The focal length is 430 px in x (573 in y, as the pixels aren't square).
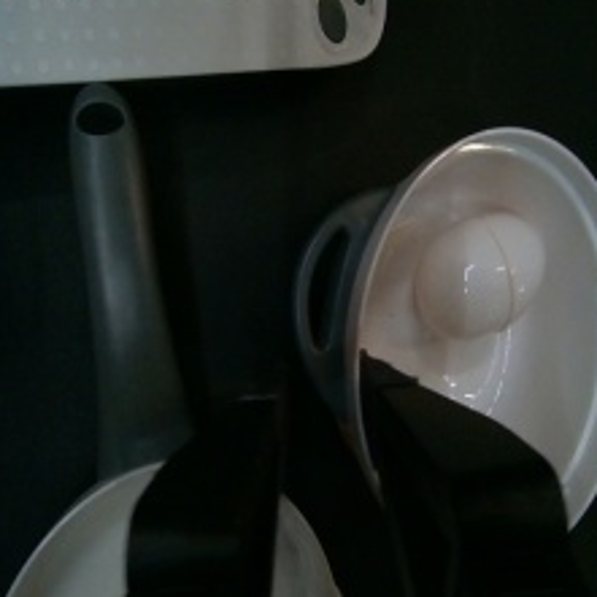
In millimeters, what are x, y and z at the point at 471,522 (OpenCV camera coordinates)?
(29, 28, 69)

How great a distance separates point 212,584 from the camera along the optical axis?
0.069 meters

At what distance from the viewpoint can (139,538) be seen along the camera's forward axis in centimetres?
7.0

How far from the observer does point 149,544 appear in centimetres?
7.0

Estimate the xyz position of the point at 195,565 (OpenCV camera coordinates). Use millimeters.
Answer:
(-17, 33, 69)

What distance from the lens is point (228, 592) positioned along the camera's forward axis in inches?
2.72

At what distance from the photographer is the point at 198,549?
2.73 inches

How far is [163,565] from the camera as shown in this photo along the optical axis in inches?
2.73

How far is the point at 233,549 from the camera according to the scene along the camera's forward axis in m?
0.069

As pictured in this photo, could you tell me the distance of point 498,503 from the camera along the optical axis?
0.229ft

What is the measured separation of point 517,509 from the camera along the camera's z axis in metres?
0.069
